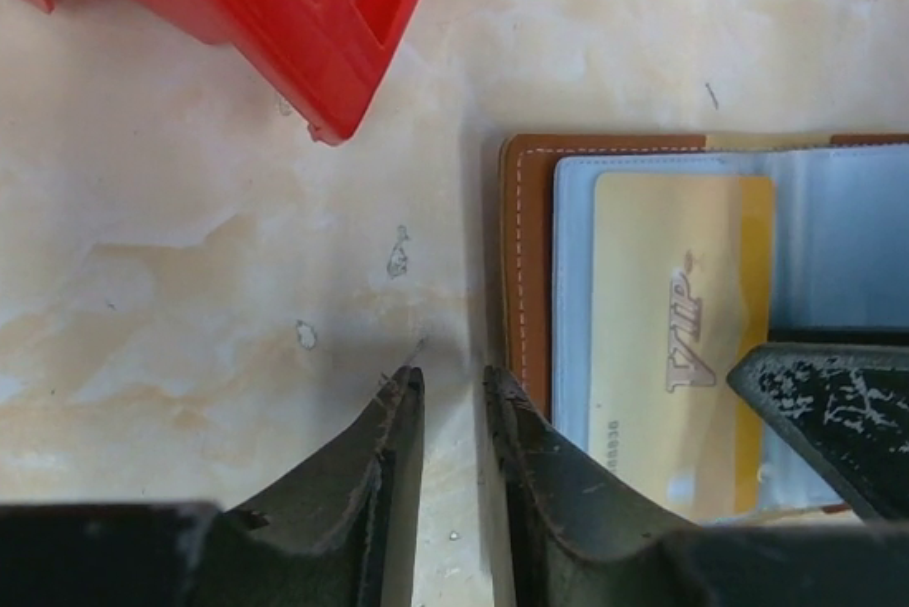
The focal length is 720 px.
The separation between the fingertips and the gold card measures 6.7cm.
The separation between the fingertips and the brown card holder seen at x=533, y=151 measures 5.3cm.
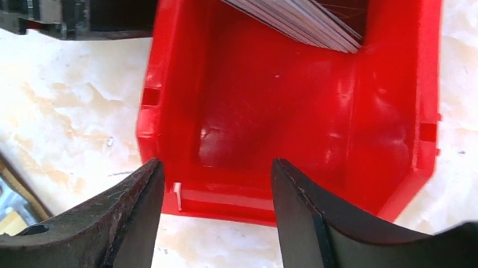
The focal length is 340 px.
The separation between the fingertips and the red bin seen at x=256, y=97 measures 7.6cm.
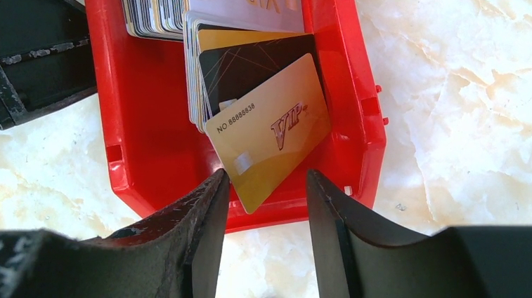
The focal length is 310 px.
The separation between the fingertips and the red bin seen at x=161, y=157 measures 5.7cm.
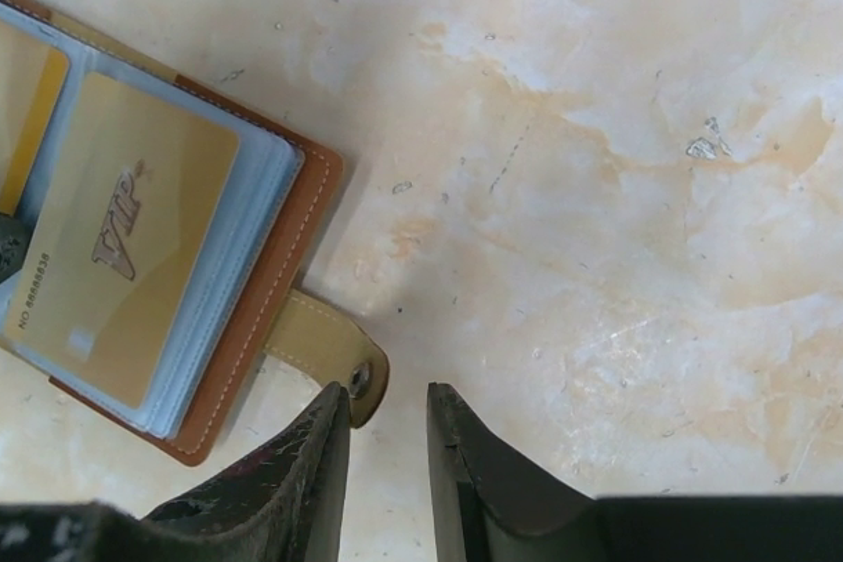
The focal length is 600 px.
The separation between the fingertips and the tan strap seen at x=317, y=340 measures 4.1cm.
